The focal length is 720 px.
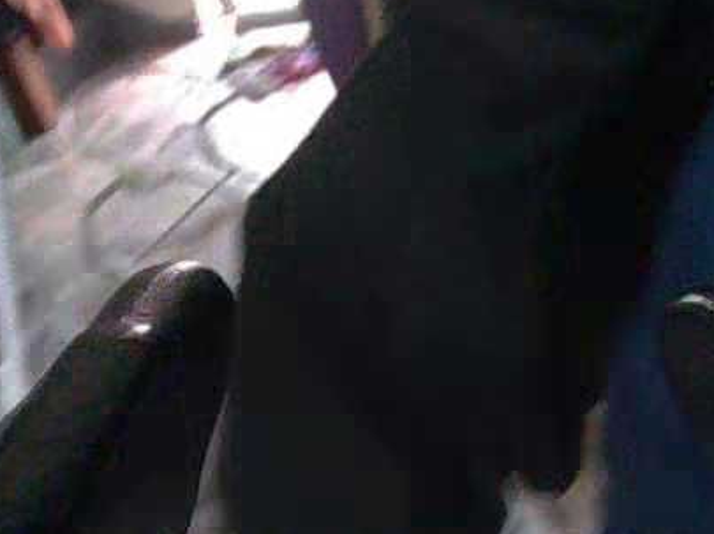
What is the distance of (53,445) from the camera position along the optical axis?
64 mm

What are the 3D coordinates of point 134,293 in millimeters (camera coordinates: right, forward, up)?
(-26, 88, -3)

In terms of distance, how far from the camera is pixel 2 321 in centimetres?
76.1

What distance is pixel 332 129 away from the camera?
35.7 centimetres

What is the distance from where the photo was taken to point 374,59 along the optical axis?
361 millimetres

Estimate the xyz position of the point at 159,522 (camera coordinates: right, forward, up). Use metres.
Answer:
(-0.020, 0.077, -0.027)

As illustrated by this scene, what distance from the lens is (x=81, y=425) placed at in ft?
0.217

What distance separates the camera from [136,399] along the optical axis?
0.071m

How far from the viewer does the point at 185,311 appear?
3.46 inches

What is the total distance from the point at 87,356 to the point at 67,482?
1.6 cm

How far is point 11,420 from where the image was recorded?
70 mm

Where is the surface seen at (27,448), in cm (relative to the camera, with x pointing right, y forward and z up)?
(-2.8, 6.4, -1.6)

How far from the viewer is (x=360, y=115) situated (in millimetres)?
361
